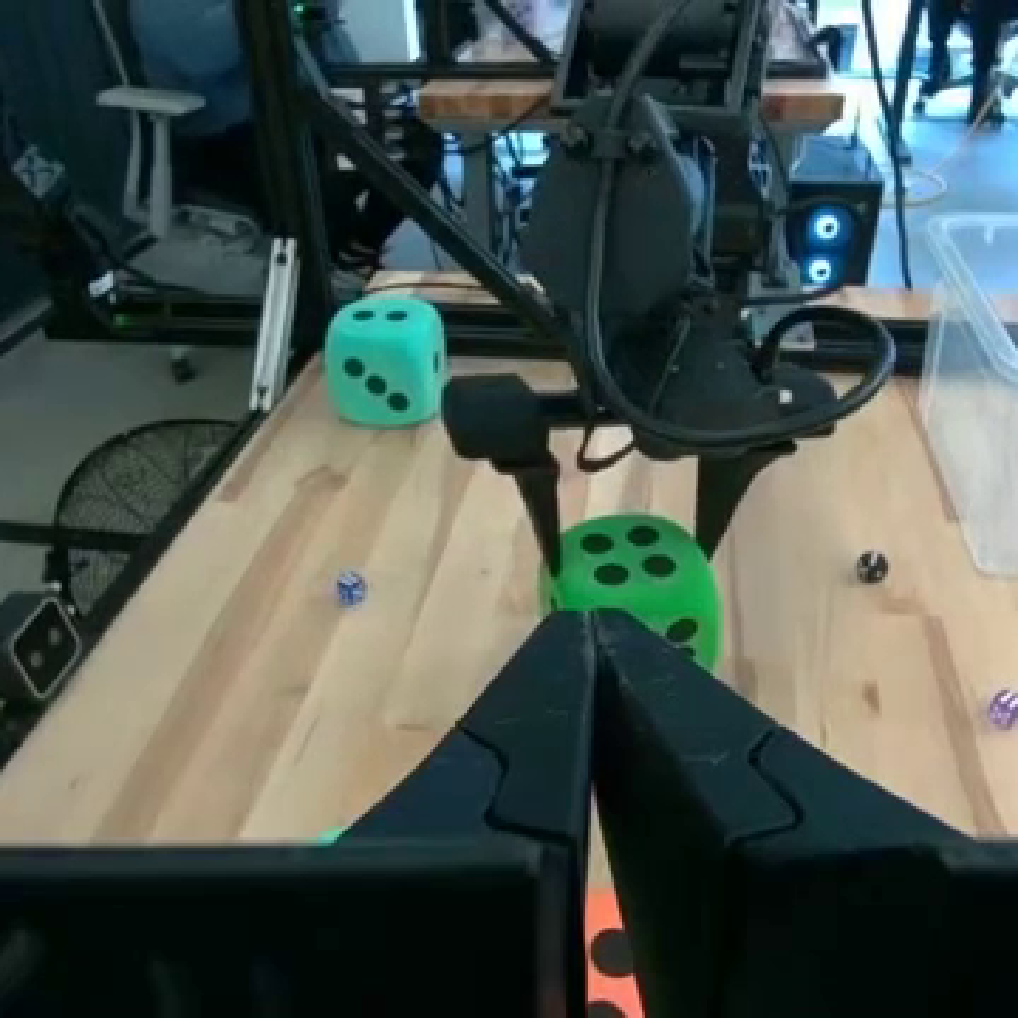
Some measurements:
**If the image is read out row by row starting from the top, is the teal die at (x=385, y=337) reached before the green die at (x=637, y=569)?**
Yes

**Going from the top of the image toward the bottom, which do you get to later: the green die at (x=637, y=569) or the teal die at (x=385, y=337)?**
The green die

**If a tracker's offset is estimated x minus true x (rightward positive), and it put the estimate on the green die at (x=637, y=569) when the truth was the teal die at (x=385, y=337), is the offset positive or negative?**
Positive

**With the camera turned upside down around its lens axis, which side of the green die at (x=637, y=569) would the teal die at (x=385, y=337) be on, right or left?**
Right

